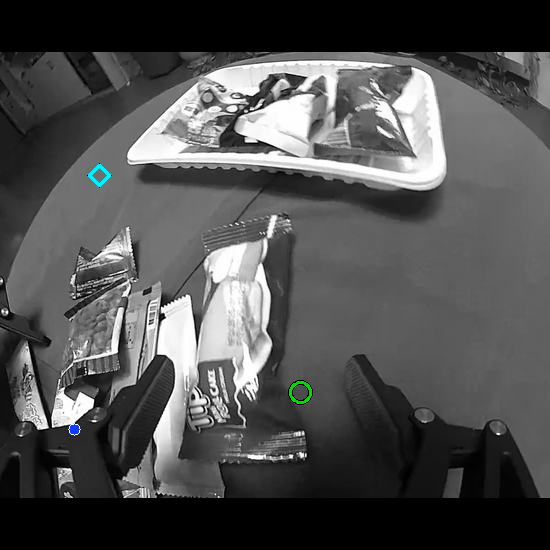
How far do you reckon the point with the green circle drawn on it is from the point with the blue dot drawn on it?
Roughly 0.111 metres

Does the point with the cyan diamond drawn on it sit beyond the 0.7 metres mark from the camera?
No

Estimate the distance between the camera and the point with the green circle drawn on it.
Roughly 0.140 metres

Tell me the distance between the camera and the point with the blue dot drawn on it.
Roughly 0.057 metres

